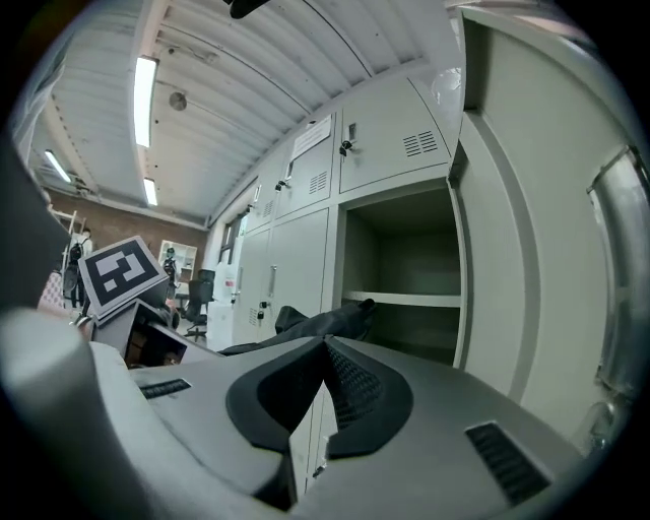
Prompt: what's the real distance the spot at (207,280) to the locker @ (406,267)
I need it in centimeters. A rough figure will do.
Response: 266 centimetres

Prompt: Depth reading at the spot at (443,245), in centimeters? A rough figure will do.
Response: 52 centimetres

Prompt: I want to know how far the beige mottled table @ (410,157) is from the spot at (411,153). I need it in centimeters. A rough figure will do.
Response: beige mottled table not found

